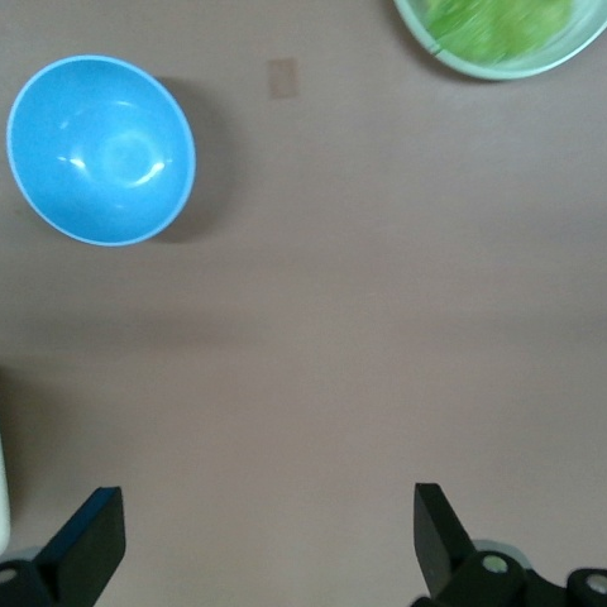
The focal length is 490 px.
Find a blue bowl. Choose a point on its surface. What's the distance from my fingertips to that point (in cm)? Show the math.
Where the fingertips would meet: pixel (271, 494), depth: about 16.4 cm
Blue bowl: pixel (100, 144), depth: about 39.8 cm
Ahead = object depth - fingertip depth = 39.8 - 16.4 = 23.4 cm
Right of the fingertips: about -15.5 cm
Down from the fingertips: about -19.6 cm
Total distance = sqrt(ahead^2 + right^2 + down^2) = sqrt(23.4^2 + (-15.5)^2 + (-19.6)^2) = 34.2 cm
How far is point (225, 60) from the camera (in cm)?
39.3
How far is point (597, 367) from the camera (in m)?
0.496
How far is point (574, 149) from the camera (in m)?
0.428
